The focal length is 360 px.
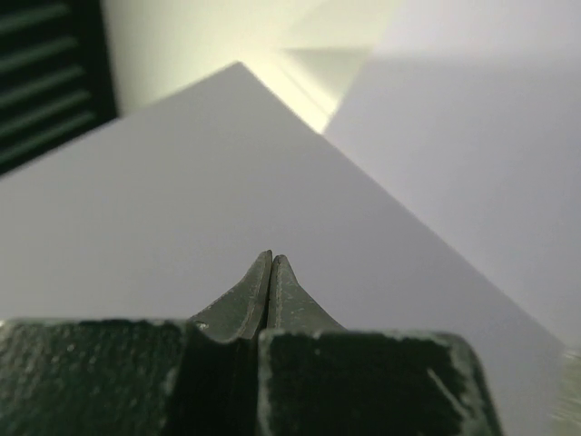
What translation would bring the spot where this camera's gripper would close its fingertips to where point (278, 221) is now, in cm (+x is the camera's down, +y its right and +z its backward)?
(-1.6, -2.0, -67.9)

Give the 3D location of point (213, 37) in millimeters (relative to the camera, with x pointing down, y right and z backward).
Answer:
(-622, -257, -1202)

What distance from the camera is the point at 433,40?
27.50 inches

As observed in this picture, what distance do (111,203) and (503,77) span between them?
31.43 inches

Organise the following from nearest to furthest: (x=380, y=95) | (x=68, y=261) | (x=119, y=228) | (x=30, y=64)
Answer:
1. (x=68, y=261)
2. (x=119, y=228)
3. (x=380, y=95)
4. (x=30, y=64)

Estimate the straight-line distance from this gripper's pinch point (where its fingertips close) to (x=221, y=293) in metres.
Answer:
0.585

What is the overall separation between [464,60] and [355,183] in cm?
38.8

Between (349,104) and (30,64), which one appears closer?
(349,104)

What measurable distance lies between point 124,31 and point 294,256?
1.336m

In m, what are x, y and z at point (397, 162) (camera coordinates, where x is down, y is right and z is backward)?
(-0.150, 0.279, -0.917)

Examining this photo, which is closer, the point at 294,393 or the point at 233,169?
the point at 294,393

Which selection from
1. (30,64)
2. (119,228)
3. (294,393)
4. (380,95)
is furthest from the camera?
(30,64)

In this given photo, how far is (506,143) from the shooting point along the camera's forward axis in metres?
0.724

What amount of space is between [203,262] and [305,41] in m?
0.684

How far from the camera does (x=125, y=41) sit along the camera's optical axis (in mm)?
1539

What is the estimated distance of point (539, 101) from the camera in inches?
25.36

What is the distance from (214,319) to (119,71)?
6.518 ft

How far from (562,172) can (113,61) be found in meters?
1.856

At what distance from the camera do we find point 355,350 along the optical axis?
33mm

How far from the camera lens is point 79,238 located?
0.662 m

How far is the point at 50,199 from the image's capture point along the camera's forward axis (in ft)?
2.227

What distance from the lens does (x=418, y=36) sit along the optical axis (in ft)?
2.340

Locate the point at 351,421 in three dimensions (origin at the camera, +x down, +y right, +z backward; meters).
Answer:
(0.017, 0.005, -0.029)

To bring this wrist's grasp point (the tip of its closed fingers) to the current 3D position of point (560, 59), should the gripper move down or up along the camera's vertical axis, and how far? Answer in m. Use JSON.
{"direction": "up", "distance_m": 0.288}

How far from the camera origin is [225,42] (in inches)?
46.36

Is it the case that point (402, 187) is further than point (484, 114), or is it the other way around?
point (402, 187)

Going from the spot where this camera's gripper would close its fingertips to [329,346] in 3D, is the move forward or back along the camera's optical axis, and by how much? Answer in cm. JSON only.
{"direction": "back", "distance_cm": 11.6}
